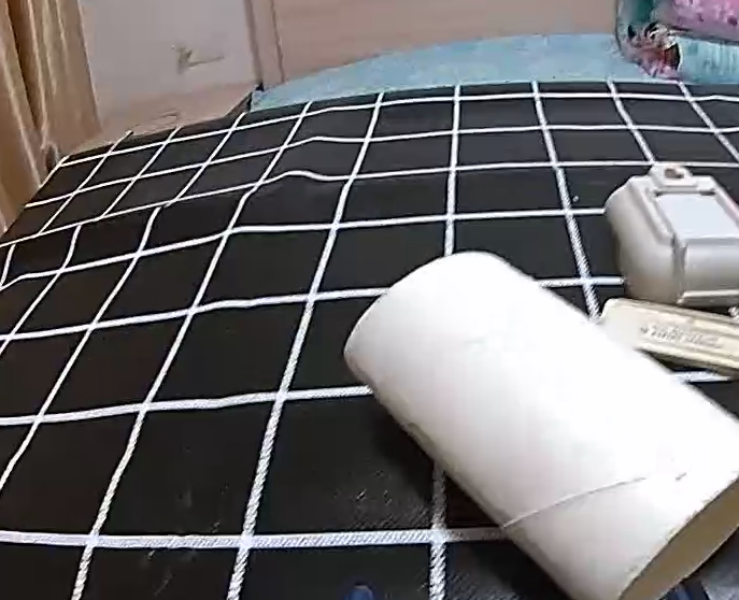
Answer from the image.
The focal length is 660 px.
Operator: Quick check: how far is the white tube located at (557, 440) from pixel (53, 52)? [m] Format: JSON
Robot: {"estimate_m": 1.95}
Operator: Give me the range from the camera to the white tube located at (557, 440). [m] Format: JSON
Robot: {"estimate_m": 0.12}
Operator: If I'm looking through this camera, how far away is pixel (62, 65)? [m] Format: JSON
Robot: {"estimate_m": 1.71}
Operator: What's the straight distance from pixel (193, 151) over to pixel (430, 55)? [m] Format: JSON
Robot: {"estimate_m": 1.48}
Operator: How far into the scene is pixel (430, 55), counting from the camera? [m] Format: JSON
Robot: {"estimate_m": 1.74}
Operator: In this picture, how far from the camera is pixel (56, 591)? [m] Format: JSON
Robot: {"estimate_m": 0.15}
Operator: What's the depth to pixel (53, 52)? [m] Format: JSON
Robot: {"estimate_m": 1.64}
